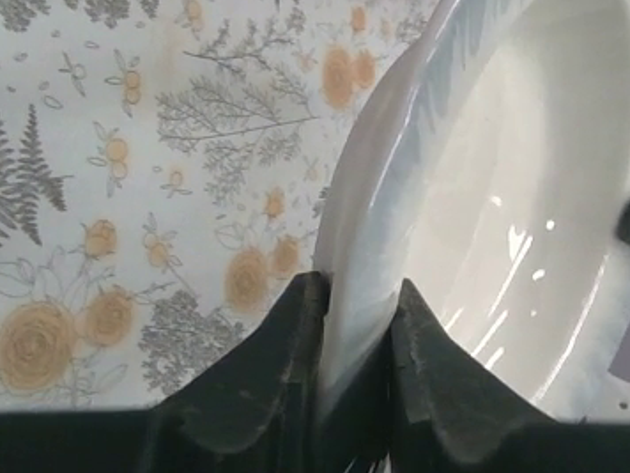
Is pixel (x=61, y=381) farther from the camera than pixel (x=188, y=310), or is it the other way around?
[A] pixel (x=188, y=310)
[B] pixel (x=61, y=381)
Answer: A
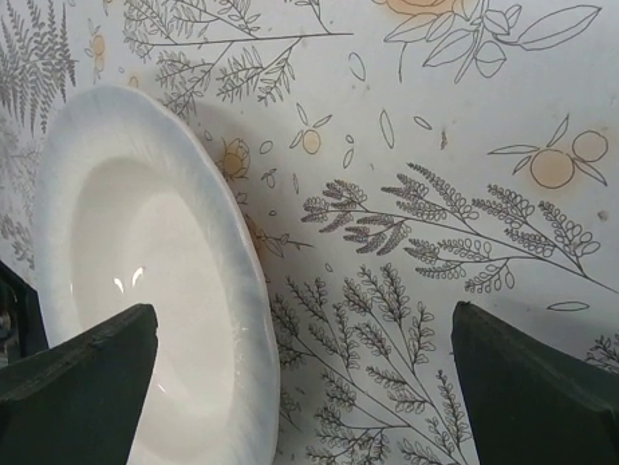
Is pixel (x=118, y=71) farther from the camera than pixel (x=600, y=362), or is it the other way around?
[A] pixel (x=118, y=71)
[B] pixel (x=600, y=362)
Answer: A
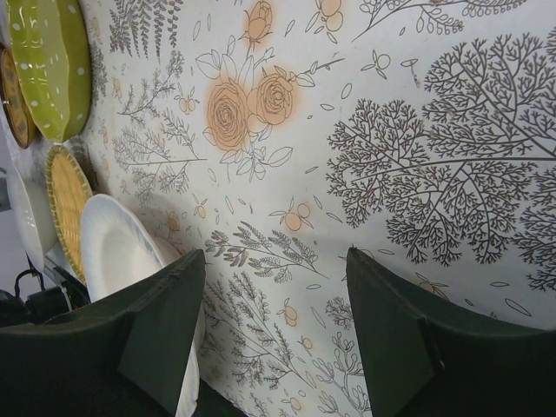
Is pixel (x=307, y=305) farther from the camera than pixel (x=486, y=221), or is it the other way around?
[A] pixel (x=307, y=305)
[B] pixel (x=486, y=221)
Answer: A
